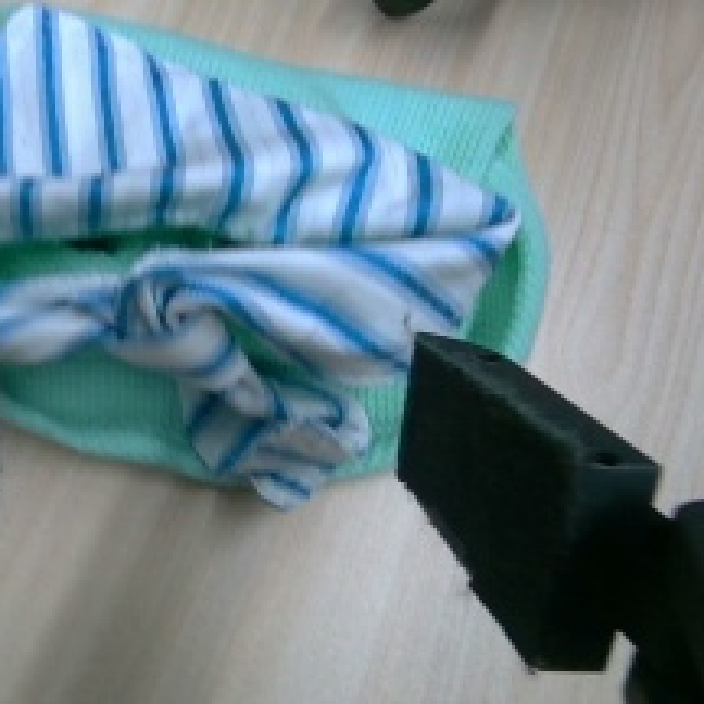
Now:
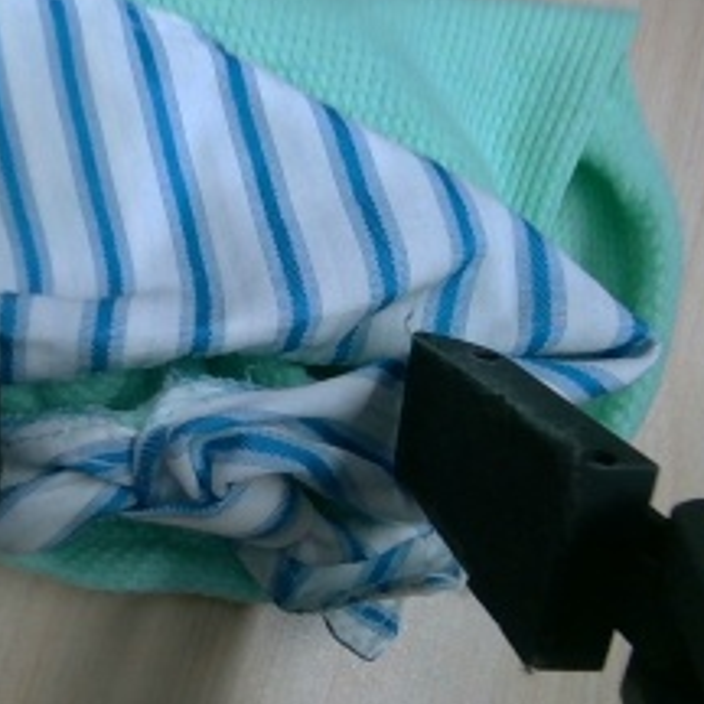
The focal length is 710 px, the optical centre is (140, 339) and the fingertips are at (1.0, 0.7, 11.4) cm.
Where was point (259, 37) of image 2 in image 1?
[237, 82]
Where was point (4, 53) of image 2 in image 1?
[63, 68]
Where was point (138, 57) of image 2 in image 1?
[151, 79]
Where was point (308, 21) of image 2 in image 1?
[273, 76]
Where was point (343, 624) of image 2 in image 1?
[265, 487]
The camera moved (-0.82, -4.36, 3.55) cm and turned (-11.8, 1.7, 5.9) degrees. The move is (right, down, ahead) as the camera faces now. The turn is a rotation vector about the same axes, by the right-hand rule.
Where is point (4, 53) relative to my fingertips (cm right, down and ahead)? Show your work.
Match in image 1: (63, 68)
Lens distortion: small
Corrected for the turn = (63, 68) rotated by (11.8, -1.7, -5.9) degrees = (-7, -106)
Parallax in y = -106 - 53 = -159 px
Pixels from centre = -106 - 339 = -445 px
Depth = (focal length * move down - pixels from centre * move ahead) / parallax = (710 * (-4.36) - (-445) * 3.55) / (-159) = (-3095.6 - (-1579.75)) / (-159) = -1515.85 / (-159) = 9.5 cm
Right of the camera = (x - centre x) * depth / focal length = (4 - 140) * 9.5 / 710 = -1.8 cm
Down from the camera = (y - centre y) * depth / focal length = (53 - 339) * 9.5 / 710 = -3.8 cm
Offset = (right, down, depth) - fingertips = (-1.8, -3.8, 9.5) - (1.0, 0.7, 11.4) = (-2.8, -4.5, -1.9) cm
Would closing now pinch that exact spot? no
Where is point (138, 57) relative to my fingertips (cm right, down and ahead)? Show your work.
Match in image 1: (151, 79)
Lens distortion: small
Corrected for the turn = (151, 79) rotated by (11.8, -1.7, -5.9) degrees = (92, -102)
Parallax in y = -102 - 57 = -159 px
Pixels from centre = -102 - 339 = -441 px
Depth = (focal length * move down - pixels from centre * move ahead) / parallax = (710 * (-4.36) - (-441) * 3.55) / (-159) = (-3095.6 - (-1565.55)) / (-159) = -1530.05 / (-159) = 9.6 cm
Right of the camera = (x - centre x) * depth / focal length = (138 - 140) * 9.6 / 710 = 0.0 cm
Down from the camera = (y - centre y) * depth / focal length = (57 - 339) * 9.6 / 710 = -3.8 cm
Offset = (right, down, depth) - fingertips = (0.0, -3.8, 9.6) - (1.0, 0.7, 11.4) = (-1.0, -4.5, -1.8) cm
Would closing now pinch that exact spot? no
